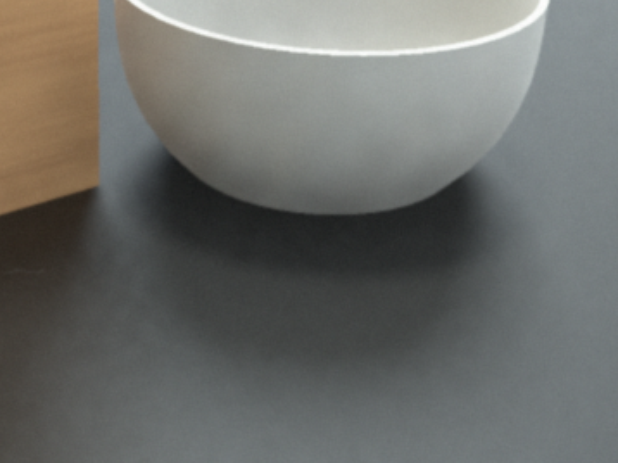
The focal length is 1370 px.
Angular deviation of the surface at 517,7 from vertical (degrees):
3 deg
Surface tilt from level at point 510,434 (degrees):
0 deg
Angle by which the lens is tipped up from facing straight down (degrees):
61 deg
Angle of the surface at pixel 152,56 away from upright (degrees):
3 deg
